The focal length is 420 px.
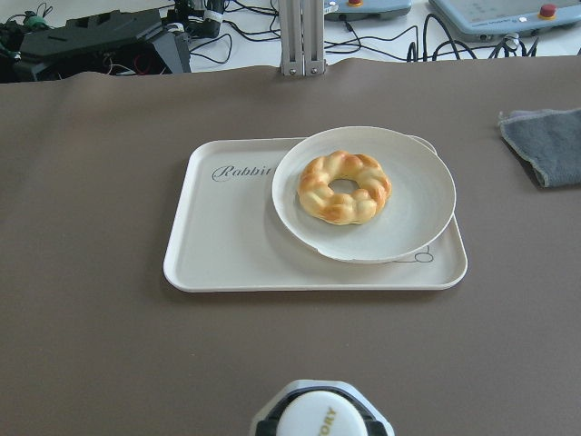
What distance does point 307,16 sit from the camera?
582mm

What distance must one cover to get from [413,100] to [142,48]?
1.534ft

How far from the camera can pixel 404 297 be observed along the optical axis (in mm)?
409

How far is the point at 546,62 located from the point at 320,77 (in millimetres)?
345

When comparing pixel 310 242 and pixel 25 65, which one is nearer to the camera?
pixel 310 242

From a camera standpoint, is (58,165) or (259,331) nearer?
(259,331)

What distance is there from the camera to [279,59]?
89.0 cm

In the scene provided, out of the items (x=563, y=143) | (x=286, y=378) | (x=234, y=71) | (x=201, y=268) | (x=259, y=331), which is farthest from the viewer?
(x=234, y=71)

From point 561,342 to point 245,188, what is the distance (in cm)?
35.7

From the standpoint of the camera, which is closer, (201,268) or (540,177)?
(201,268)

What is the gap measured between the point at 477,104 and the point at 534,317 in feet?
1.049

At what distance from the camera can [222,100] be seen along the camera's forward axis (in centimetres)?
62.7

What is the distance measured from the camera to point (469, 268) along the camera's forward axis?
16.68 inches

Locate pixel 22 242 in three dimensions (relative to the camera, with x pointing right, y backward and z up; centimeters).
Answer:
(-30.5, -47.9, -2.6)

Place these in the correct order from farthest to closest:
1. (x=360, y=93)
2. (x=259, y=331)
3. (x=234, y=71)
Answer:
(x=234, y=71)
(x=360, y=93)
(x=259, y=331)

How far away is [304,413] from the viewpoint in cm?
14.1

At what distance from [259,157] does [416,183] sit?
197mm

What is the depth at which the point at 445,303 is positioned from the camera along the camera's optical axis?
0.402 meters

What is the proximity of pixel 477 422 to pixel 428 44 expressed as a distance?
2.513 feet

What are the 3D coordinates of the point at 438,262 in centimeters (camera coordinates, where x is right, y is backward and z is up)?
(14.9, -42.9, -4.2)

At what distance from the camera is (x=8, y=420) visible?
357 millimetres

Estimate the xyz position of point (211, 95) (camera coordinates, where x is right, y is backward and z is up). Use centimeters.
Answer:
(-11.9, -63.5, 18.7)

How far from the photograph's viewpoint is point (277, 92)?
0.632m
